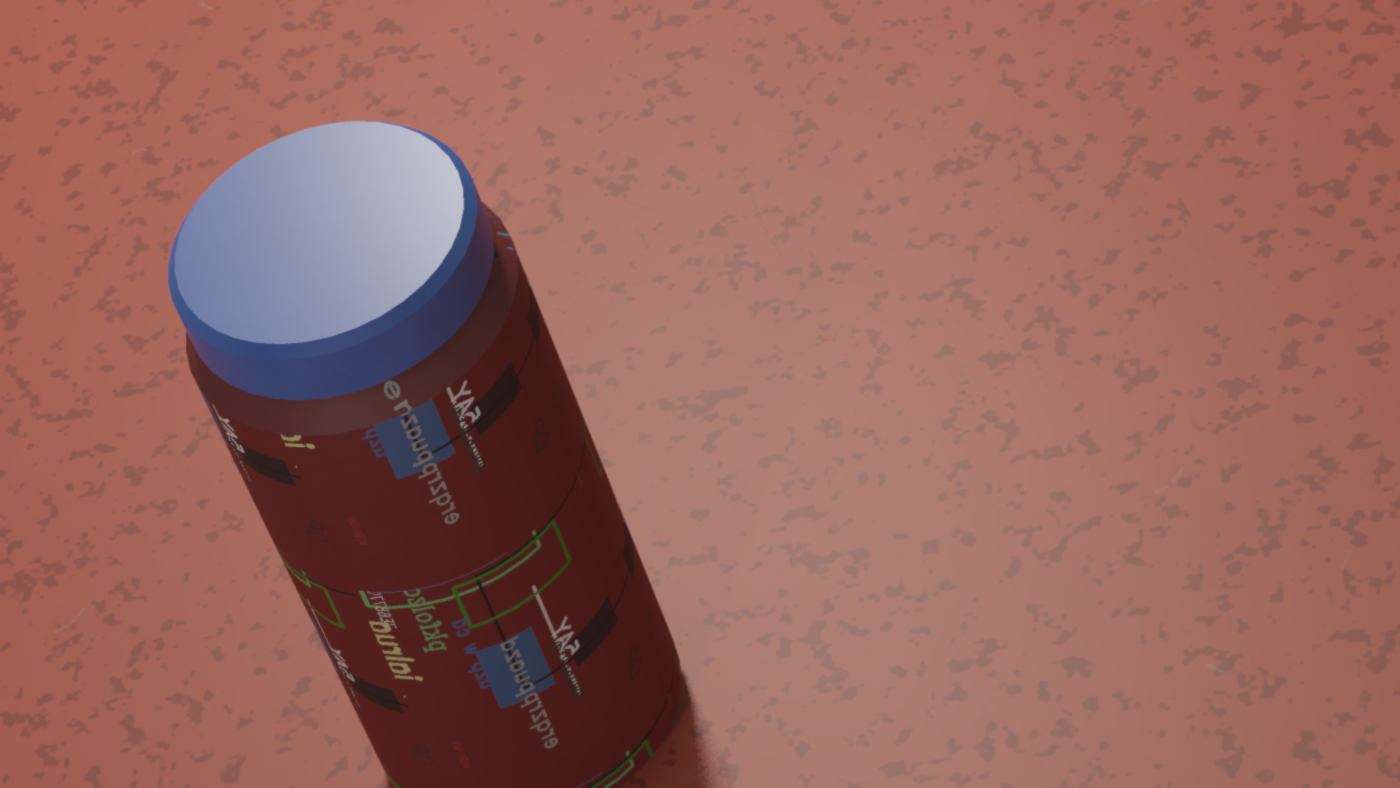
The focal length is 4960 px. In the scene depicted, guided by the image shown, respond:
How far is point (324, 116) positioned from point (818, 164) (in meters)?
0.125

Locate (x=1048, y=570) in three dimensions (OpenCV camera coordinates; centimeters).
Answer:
(7.0, 3.6, 100.0)

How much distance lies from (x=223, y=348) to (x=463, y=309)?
0.143 ft

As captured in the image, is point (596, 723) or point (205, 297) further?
point (596, 723)

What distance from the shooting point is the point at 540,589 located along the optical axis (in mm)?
938

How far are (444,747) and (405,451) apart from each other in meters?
0.086

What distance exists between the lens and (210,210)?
0.913m

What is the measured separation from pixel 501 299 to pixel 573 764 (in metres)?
0.112

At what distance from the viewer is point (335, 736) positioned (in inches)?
40.08

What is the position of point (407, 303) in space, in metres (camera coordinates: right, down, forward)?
(-0.052, -0.016, 0.884)

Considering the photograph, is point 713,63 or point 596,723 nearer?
point 596,723

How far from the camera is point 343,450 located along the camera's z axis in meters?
0.898

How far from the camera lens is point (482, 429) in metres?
0.907

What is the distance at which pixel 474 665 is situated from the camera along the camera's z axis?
94.4 centimetres

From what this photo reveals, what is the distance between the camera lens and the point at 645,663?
0.975m

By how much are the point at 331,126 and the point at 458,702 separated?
0.116 meters

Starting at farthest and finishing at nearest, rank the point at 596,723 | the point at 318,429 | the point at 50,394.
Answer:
the point at 50,394 → the point at 596,723 → the point at 318,429

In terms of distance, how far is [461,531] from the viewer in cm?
91.9

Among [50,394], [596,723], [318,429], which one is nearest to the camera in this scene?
[318,429]

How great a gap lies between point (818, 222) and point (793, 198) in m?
0.010

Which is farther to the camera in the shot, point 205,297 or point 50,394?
point 50,394

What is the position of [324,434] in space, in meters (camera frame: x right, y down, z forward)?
(-0.068, 0.007, 0.895)

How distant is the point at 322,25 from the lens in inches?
45.91
